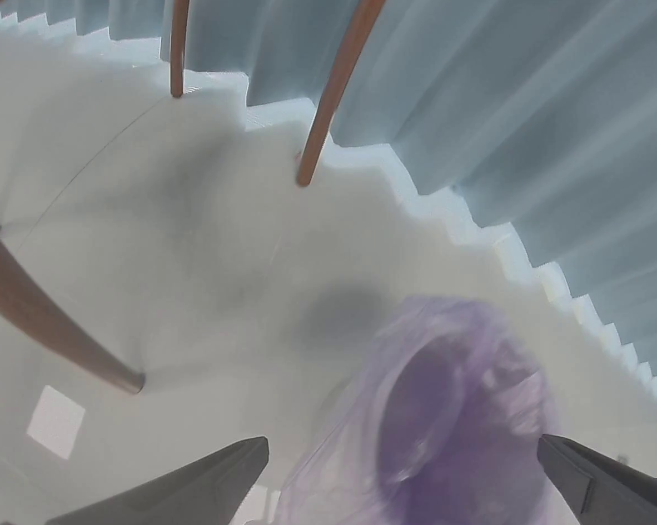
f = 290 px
The distance between the lens and point x=391, y=234 is 58 cm.
The nearer to the camera, of point x=293, y=419 and point x=652, y=425, is point x=293, y=419.
The nearer to the camera, of point x=466, y=156 and point x=413, y=198, is point x=466, y=156.
From the viewpoint of this photo, point x=425, y=213 is 64 cm away.
In this image, the depth of point x=254, y=399 is roughly 37 cm.
The segment joining point x=425, y=213 and point x=413, y=198 has a length of 4 cm.
As the crow flies, point x=391, y=234 to point x=652, y=425 is 147 cm.
